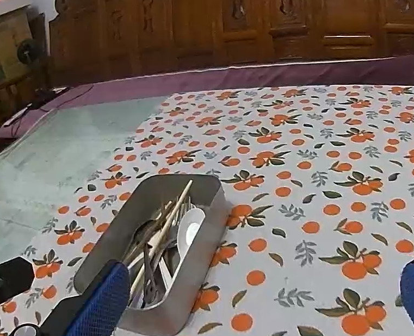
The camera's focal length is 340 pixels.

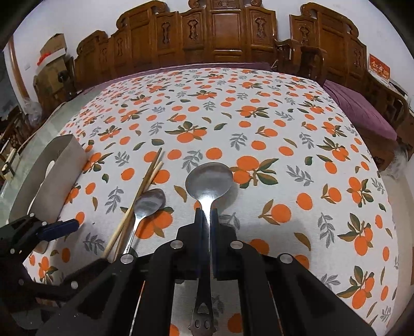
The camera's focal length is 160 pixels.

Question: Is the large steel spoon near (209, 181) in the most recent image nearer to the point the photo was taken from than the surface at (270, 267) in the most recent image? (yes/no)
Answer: No

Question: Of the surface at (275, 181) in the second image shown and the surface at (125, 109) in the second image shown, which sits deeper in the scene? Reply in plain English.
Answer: The farther one is the surface at (125, 109) in the second image shown.

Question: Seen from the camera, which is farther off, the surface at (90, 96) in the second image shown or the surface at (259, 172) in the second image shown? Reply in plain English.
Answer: I'd go with the surface at (90, 96) in the second image shown.

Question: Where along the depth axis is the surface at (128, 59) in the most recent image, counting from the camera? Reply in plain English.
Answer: It's about 1.009 metres away.

